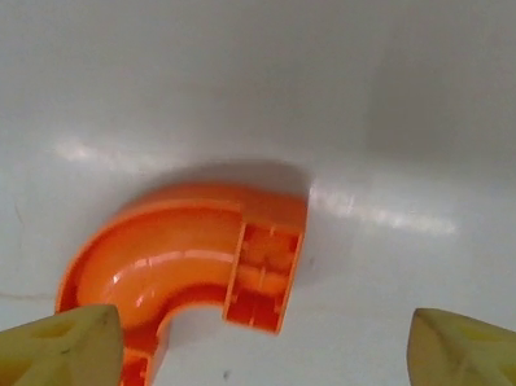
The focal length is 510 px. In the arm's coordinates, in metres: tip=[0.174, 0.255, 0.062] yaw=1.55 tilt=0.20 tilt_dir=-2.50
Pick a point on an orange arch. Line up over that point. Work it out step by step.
Orange arch: pixel (188, 267)
Where the gripper would land: (283, 249)
Gap right in the picture ≈ -0.026 m
Gap up in the picture ≈ -0.010 m
Picture right, in the arm's axes = (cos(yaw), sin(yaw)) = (cos(1.55), sin(1.55)) = (0.021, 1.000)
Picture up, in the arm's axes = (-sin(yaw), cos(yaw)) = (-1.000, 0.021)
Move = gap right × picture right + gap up × picture up = -0.026 × (0.021, 1.000) + (-0.010) × (-1.000, 0.021) = (0.009, -0.026) m
New position = tip + move = (0.174, 0.255) + (0.009, -0.026) = (0.183, 0.229) m
Length of the move = √(0.009² + (-0.026)²) = 0.028 m
Lined up already (within 0.02 m)? 0.028 ≥ 0.02, so no
